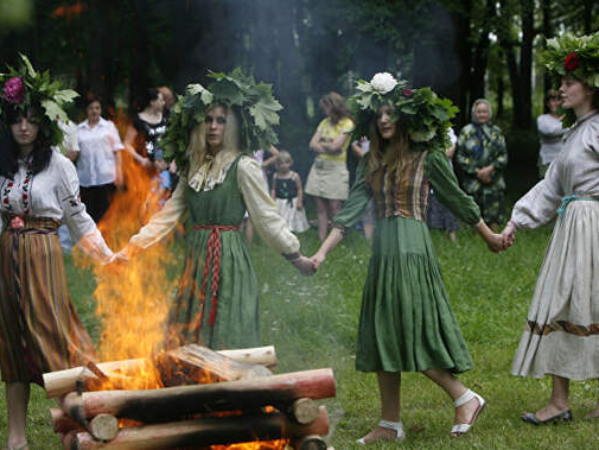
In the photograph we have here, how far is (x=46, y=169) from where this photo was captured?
5.55 metres

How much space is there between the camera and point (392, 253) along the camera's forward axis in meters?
5.79

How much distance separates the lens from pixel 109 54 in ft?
62.0

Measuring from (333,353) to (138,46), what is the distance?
50.7ft

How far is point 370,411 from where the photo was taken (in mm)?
6475

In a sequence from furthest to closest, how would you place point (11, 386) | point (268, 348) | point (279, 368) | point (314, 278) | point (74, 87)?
point (74, 87), point (314, 278), point (279, 368), point (11, 386), point (268, 348)

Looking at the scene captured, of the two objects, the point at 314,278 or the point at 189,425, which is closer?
the point at 189,425

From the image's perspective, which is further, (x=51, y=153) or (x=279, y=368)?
(x=279, y=368)

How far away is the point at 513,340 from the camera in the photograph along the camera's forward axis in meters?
8.22

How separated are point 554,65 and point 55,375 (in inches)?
154

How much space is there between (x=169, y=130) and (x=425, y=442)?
259cm

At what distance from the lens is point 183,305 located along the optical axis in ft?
18.2

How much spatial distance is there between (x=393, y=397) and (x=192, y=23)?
12.6 metres

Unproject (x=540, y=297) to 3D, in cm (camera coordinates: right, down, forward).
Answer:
(161, 48, 612)

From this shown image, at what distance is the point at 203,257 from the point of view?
5526 mm

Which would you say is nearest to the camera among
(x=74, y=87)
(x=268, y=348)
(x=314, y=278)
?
(x=268, y=348)

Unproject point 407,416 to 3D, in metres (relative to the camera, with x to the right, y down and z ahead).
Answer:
(0.75, 1.32, 6.31)

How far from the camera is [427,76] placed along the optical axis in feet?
62.1

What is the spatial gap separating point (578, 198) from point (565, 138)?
44 centimetres

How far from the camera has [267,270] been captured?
1132 centimetres

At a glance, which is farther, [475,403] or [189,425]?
[475,403]

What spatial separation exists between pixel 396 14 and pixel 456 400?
1406 centimetres

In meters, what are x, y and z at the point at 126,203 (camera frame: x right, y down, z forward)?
(-1.28, -0.16, 6.65)
